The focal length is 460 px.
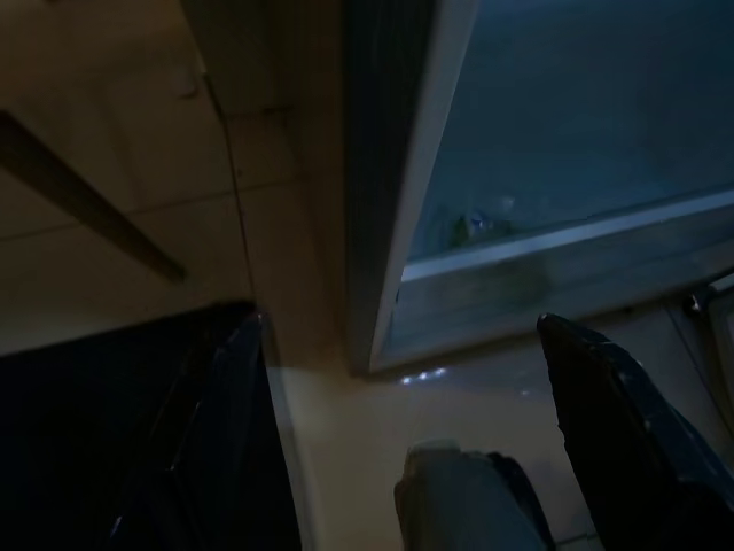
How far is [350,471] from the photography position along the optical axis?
565 millimetres

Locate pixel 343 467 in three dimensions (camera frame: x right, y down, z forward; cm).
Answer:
(-3.2, 23.7, 56.6)

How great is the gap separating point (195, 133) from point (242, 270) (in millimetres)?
275

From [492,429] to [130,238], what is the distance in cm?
50.8

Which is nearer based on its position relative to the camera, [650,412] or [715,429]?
[650,412]

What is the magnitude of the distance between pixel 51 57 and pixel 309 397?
2.492 ft

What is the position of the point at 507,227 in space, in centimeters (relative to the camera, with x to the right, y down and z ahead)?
(15.6, -5.4, 51.8)

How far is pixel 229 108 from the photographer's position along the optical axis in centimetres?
75.9

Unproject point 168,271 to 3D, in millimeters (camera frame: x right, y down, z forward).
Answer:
(-275, -6, 624)

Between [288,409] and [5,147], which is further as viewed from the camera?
[288,409]

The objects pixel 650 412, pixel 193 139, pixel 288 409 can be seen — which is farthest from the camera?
pixel 193 139

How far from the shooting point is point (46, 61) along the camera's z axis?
2.628 ft

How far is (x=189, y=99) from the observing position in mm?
785

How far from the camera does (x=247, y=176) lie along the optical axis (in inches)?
28.88

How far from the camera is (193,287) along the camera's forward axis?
645mm

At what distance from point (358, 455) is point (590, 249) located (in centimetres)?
36.7

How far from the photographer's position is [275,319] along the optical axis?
631mm

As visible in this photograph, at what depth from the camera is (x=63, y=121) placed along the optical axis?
2.510 feet

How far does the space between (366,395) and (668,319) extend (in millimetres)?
448

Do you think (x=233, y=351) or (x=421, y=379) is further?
(x=421, y=379)

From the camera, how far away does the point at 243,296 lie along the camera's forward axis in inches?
25.26

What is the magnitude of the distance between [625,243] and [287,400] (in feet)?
1.400

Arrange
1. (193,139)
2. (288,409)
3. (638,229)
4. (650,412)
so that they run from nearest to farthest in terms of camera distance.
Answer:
(650,412), (638,229), (288,409), (193,139)
